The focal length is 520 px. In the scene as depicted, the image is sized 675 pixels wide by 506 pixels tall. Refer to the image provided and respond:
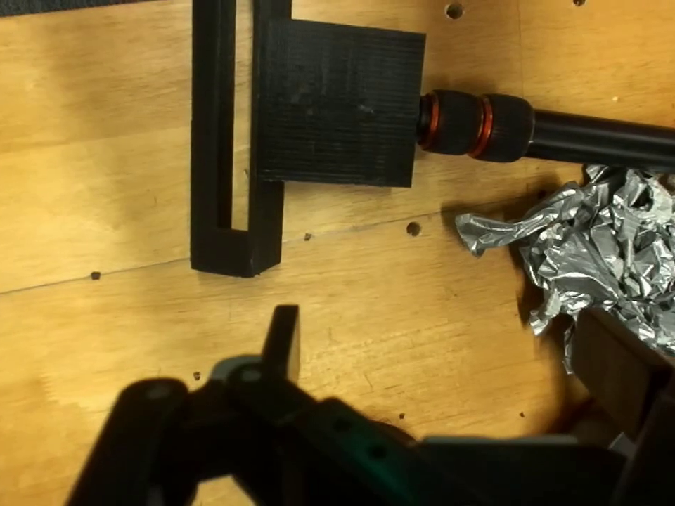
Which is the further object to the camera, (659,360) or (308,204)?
(308,204)

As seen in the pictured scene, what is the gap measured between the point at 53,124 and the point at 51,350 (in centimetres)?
13.3

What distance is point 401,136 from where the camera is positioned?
11.06 inches

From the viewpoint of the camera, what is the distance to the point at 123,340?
1.044ft

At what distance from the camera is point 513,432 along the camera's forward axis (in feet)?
1.244

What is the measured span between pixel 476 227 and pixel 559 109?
3.86 inches

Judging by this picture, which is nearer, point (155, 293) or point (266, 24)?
point (266, 24)

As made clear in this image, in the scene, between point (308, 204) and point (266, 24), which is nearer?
point (266, 24)

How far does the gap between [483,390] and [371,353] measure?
0.292 ft

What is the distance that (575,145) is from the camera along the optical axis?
30.9 centimetres

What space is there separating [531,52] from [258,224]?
0.200 metres

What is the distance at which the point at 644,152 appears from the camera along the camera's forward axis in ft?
1.036

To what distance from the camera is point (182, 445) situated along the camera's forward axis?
0.334 ft

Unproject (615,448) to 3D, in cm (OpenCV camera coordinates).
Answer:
(17.6, 12.3, 32.4)

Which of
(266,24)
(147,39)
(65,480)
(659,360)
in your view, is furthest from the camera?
(65,480)

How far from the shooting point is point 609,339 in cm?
14.0

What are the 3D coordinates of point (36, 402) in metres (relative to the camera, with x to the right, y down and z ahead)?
(-0.185, 0.092, 0.318)

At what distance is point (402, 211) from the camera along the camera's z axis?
0.330m

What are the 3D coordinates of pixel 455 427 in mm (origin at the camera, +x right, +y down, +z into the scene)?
(85, 126, 370)

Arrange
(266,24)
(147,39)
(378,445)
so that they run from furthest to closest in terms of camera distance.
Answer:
1. (147,39)
2. (266,24)
3. (378,445)

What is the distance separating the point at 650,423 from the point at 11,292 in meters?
0.323

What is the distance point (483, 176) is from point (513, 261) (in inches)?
2.47

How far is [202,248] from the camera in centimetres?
29.4
